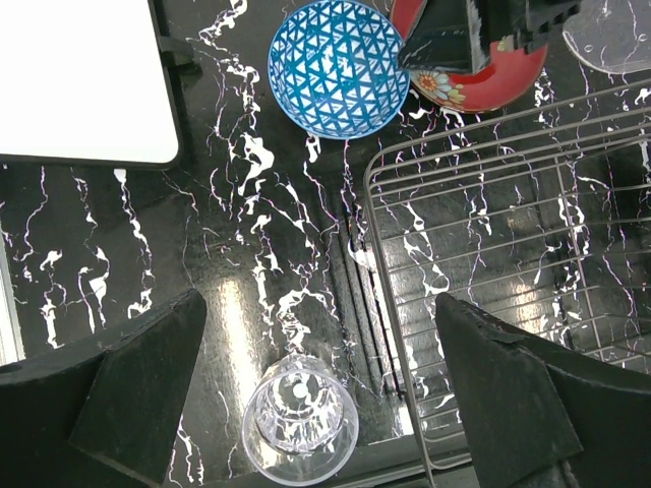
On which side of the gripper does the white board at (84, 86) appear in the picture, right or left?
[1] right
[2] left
2
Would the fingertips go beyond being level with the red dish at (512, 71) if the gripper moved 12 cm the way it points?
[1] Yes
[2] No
2
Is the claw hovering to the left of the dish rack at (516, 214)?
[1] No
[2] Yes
2
